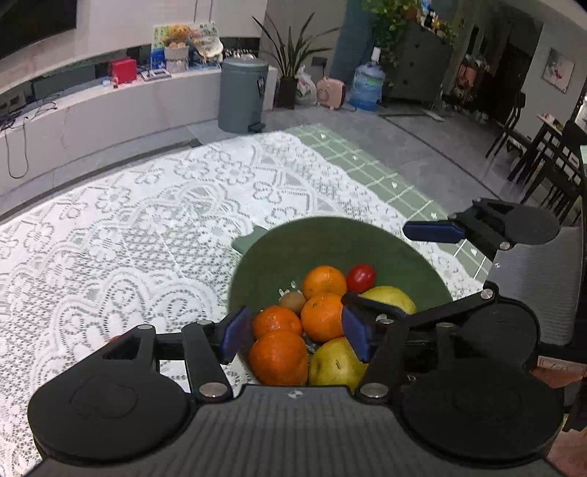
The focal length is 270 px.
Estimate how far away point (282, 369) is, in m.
0.175
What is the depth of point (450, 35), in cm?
210.4
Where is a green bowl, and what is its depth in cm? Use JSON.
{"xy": [400, 257], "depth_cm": 26.2}
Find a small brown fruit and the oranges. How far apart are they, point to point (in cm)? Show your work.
Small brown fruit: at (294, 301), depth ≈ 25.4 cm
Oranges: at (323, 281), depth ≈ 25.9 cm
Difference across the image ≈ 3.3 cm
Depth difference = 25.9 − 25.4 = 0.5 cm
Straight-line distance = √(difference across the image² + depth difference²) = √(3.3² + 0.5²) = 3.3 cm
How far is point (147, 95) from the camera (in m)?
1.085
